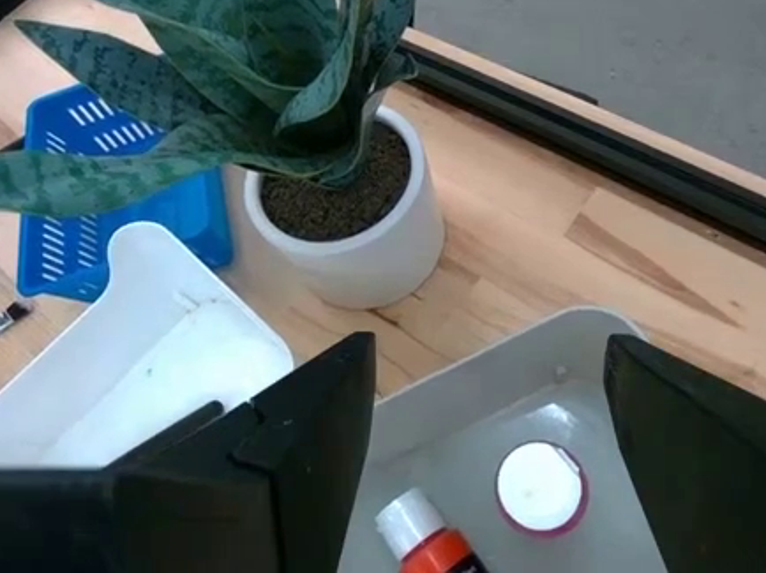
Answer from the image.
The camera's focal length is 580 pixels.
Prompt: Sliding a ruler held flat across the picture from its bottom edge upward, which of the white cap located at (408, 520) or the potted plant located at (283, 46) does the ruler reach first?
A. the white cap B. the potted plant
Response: A

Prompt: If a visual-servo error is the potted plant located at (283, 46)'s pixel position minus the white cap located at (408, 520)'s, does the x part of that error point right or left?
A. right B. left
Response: B

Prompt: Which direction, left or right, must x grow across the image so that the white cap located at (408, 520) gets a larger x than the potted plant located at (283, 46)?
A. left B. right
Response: B

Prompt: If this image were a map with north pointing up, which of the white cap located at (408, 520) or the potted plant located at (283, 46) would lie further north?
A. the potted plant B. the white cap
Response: A

